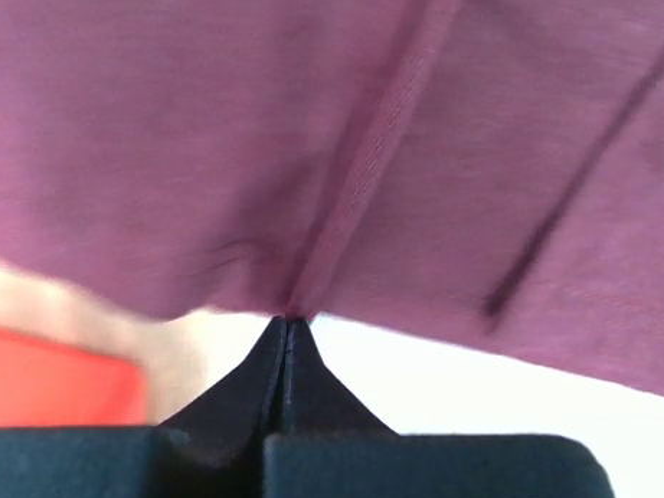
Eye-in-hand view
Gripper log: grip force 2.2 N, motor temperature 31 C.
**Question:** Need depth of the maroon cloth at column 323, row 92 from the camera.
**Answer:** The distance from the camera to the maroon cloth at column 323, row 92 is 13.2 centimeters.

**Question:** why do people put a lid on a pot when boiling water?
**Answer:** To trap heat so it boils faster

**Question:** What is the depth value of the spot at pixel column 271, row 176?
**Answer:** In this image, the depth of the spot at pixel column 271, row 176 is roughly 14.3 centimeters.

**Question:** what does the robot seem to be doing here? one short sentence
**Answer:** It seems to be grasping the edge of a maroon cloth, perhaps to fold or move it.

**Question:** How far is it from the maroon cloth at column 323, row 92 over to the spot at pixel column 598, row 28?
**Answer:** The spot at pixel column 598, row 28 lies at a distance from the maroon cloth at column 323, row 92 of about 6.1 centimeters.

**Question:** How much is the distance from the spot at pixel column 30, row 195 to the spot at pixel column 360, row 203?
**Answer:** The distance from the spot at pixel column 30, row 195 to the spot at pixel column 360, row 203 is 8.8 centimeters.

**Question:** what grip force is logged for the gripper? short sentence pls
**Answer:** The logged grip force is 2.2 N.

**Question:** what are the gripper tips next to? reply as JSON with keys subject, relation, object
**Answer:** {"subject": "gripper tips", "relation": "next to", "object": "edge of the maroon fabric"}

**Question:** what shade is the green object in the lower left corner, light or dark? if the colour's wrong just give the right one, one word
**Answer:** Red

